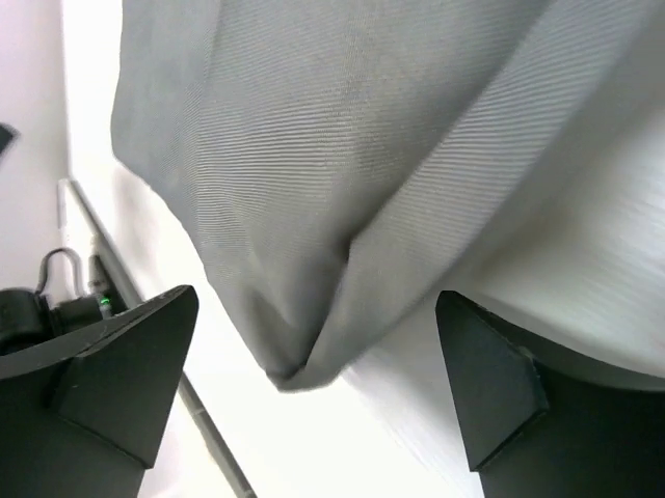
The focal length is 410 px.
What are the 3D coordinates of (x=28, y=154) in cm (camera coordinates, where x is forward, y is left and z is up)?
(64.6, 48.9, 16.3)

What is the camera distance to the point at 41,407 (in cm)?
7.1

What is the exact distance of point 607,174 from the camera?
0.118m

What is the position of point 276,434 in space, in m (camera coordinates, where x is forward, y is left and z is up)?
(0.277, 0.038, -0.123)

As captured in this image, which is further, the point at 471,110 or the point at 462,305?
the point at 462,305

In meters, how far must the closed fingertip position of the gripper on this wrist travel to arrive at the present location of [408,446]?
0.090

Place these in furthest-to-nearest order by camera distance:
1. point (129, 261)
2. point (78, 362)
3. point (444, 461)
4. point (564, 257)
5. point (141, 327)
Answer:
point (129, 261)
point (444, 461)
point (564, 257)
point (141, 327)
point (78, 362)

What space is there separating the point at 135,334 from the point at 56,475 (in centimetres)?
3.5

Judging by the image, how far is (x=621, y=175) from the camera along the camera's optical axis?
11.6 centimetres

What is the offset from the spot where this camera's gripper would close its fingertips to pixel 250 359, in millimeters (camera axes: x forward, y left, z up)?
(142, 52, -58)

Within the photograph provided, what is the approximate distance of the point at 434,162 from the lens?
0.100 m

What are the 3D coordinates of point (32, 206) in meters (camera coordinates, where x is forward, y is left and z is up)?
(0.707, 0.528, 0.085)

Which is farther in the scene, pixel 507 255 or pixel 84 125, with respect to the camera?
pixel 84 125

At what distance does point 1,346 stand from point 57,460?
470mm

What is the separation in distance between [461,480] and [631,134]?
0.141 meters

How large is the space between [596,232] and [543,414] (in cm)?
7.1

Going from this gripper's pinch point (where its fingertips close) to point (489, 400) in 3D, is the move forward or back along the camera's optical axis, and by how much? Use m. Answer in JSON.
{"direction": "back", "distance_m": 0.047}

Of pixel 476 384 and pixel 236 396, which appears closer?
pixel 476 384

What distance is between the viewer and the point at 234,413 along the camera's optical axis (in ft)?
1.069

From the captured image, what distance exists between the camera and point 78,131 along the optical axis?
1.989 feet

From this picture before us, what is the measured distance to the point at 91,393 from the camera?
0.282 feet

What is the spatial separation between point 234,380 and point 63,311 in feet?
1.048

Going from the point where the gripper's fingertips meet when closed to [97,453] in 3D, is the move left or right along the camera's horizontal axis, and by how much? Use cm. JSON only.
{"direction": "left", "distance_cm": 4.5}

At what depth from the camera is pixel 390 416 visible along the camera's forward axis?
7.58 inches

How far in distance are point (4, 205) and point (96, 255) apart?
24.9cm

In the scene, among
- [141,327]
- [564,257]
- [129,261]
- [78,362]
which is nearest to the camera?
[78,362]

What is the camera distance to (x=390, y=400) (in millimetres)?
192
